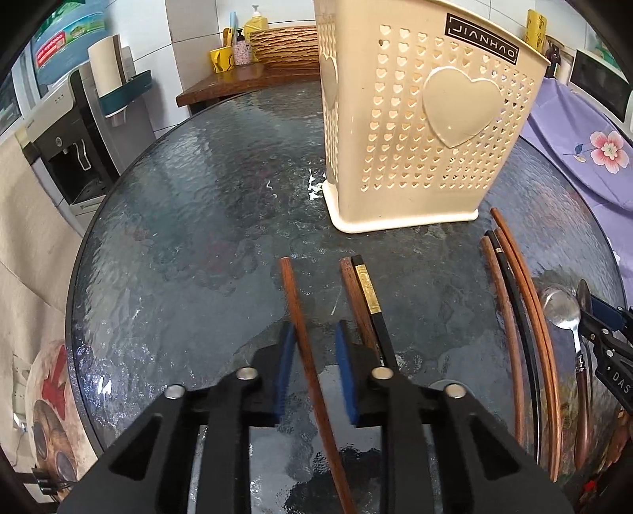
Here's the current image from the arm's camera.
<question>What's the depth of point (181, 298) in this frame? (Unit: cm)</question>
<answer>I'd say 14 cm.</answer>
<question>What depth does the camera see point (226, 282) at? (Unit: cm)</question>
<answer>It's about 15 cm away.</answer>
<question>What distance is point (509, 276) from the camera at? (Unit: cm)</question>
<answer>I'd estimate 14 cm.</answer>
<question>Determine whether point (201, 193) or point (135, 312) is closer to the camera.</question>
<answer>Point (135, 312) is closer.</answer>
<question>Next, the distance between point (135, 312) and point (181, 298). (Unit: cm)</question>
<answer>4 cm or so.</answer>
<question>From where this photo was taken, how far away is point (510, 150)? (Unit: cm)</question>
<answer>I'd say 12 cm.</answer>
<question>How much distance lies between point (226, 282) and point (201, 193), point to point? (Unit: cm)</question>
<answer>Estimated: 11 cm.</answer>
